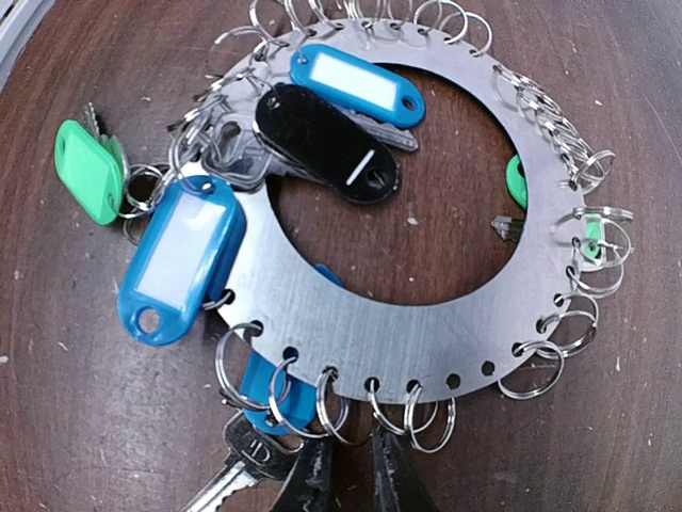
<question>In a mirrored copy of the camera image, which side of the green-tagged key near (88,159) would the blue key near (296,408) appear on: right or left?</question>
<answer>left</answer>
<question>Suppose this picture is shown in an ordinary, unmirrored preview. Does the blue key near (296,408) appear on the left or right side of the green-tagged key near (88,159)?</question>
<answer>right</answer>
